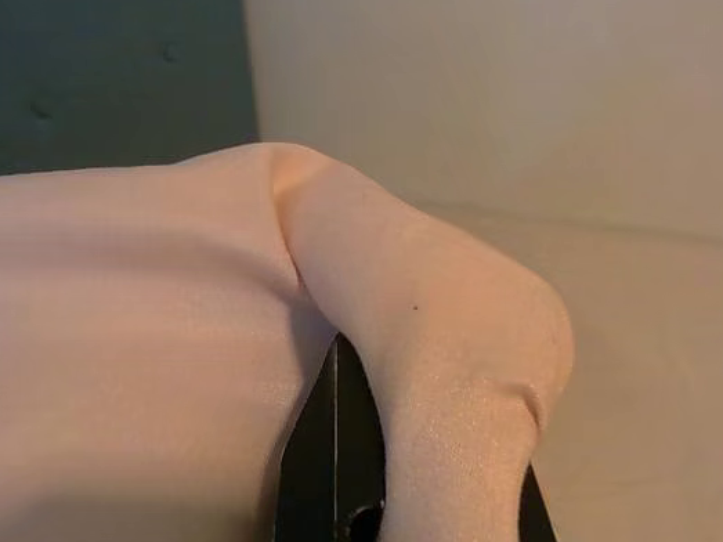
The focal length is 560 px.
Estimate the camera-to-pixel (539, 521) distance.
I'd say 6.3 centimetres.

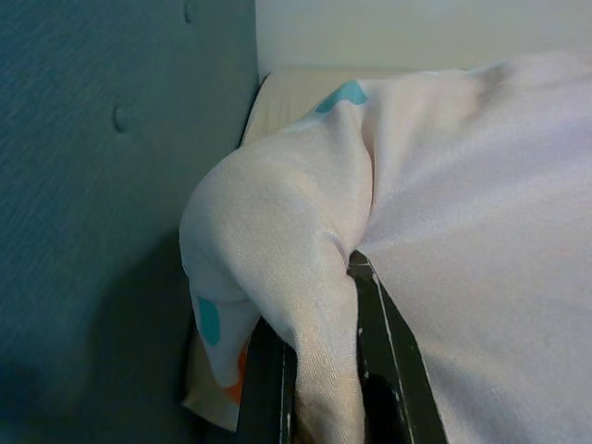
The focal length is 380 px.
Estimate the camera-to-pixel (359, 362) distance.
I'd say 6.9 centimetres.

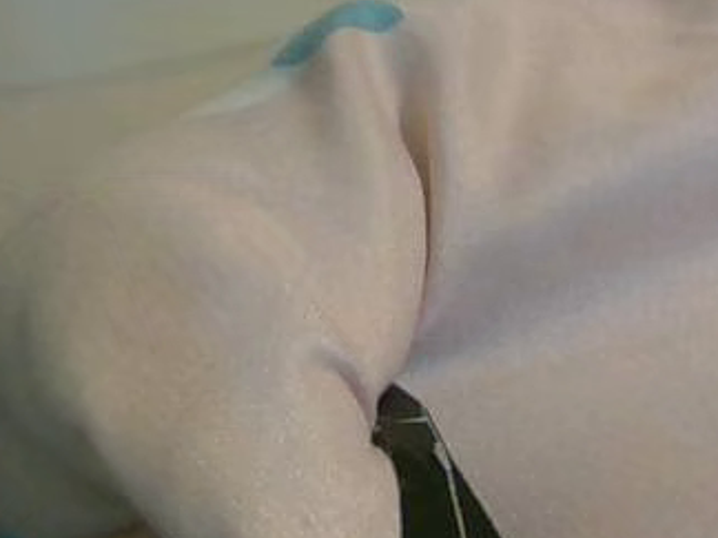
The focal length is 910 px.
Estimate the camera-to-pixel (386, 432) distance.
I'd say 8.5 centimetres.

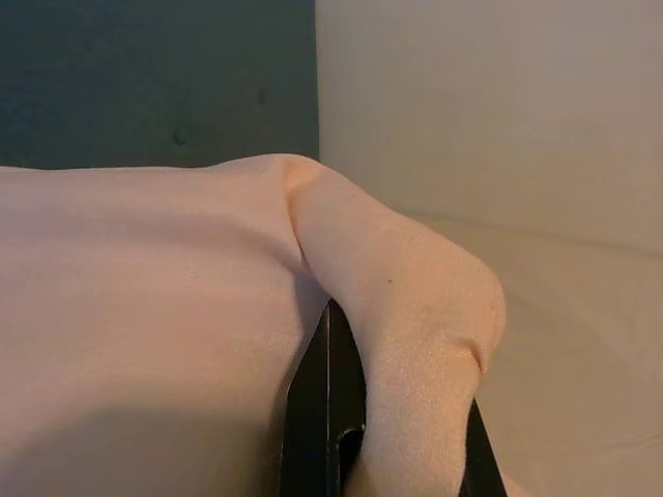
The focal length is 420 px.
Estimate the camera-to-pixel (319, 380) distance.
I'd say 7.0 centimetres.

